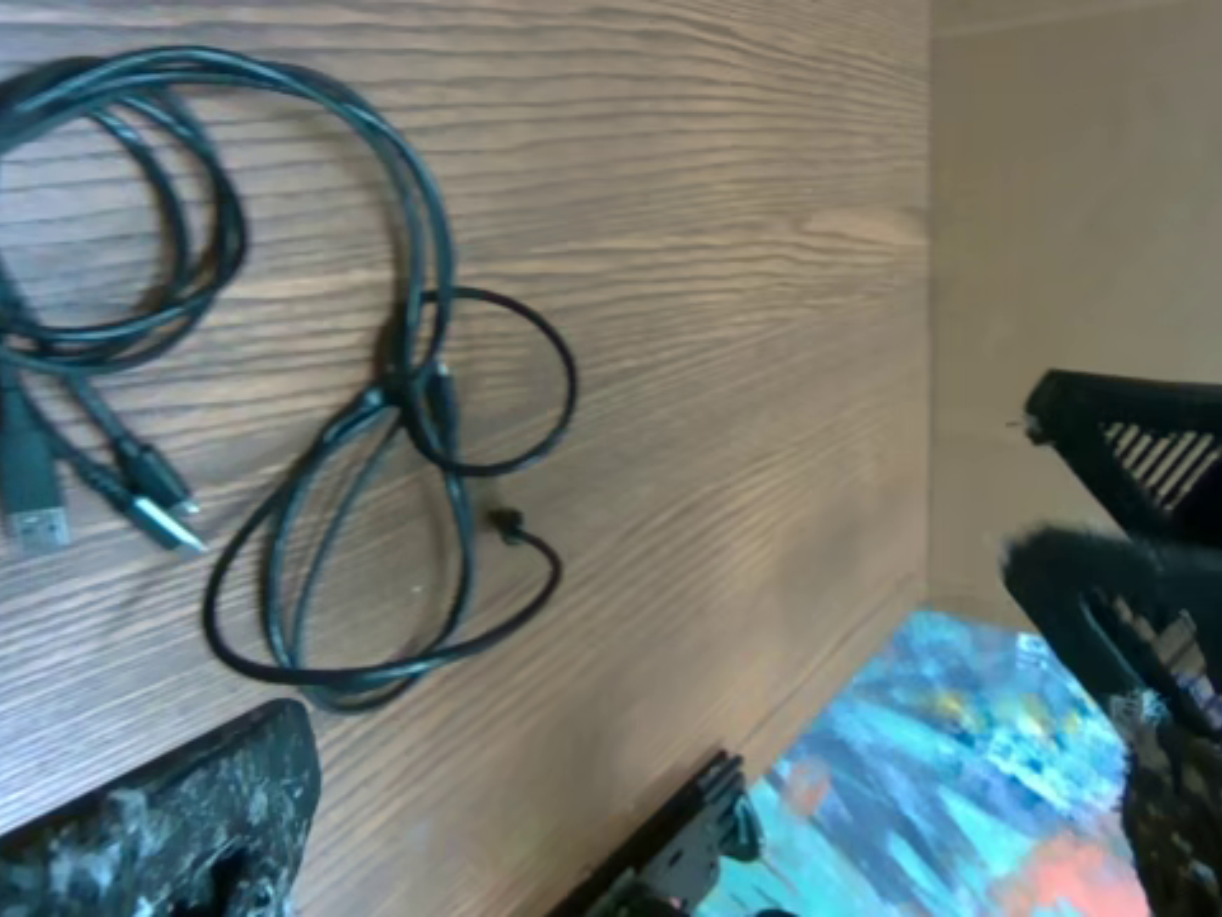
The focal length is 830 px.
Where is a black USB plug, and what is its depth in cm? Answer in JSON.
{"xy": [21, 449], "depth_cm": 24.2}
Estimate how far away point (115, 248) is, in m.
0.263
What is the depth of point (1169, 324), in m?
0.720
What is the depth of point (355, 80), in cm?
32.1
